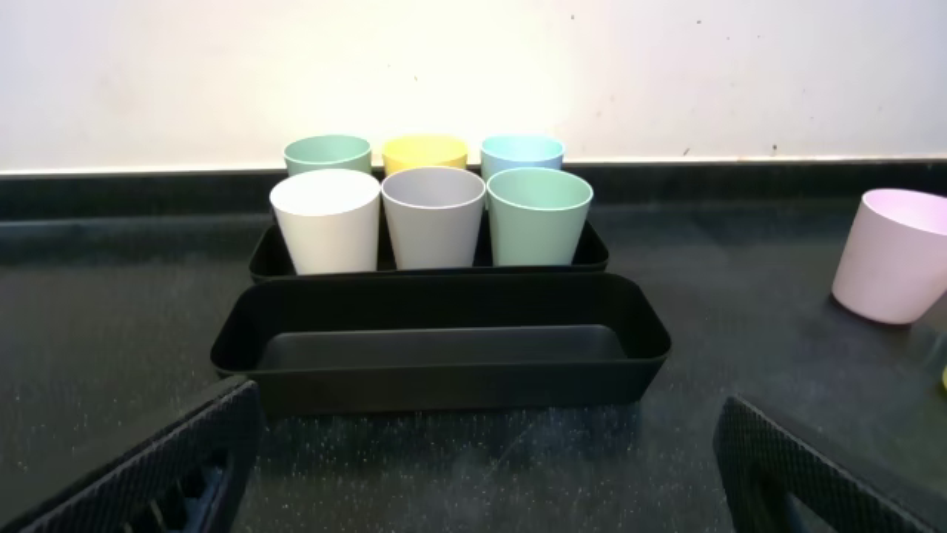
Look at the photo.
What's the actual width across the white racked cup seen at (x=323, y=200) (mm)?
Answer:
66 mm
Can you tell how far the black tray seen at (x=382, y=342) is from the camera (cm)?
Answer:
33.3 cm
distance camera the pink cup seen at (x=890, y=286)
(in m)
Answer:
0.346 m
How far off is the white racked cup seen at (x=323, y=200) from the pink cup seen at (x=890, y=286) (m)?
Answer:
0.420 m
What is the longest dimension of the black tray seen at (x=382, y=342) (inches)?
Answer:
10.2 in
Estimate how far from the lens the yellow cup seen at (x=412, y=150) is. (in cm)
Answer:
42.7 cm
